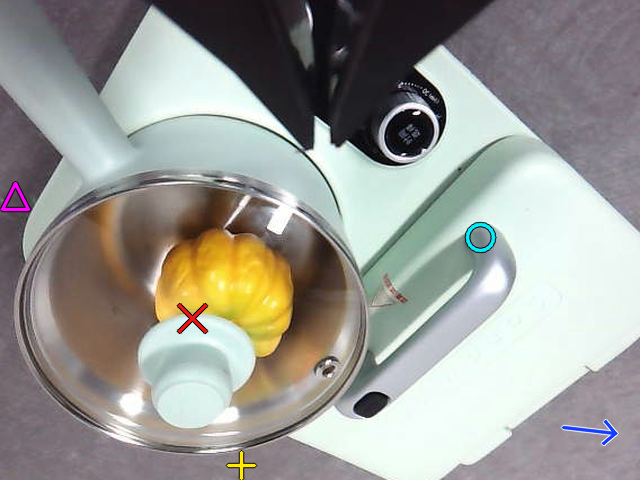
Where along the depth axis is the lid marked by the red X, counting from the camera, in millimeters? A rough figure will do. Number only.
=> 209
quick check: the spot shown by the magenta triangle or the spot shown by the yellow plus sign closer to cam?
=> spot shown by the magenta triangle
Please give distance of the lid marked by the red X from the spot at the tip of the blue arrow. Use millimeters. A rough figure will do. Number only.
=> 525
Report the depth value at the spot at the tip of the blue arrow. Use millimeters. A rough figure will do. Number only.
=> 539
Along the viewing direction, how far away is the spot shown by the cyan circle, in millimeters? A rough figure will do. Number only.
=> 278
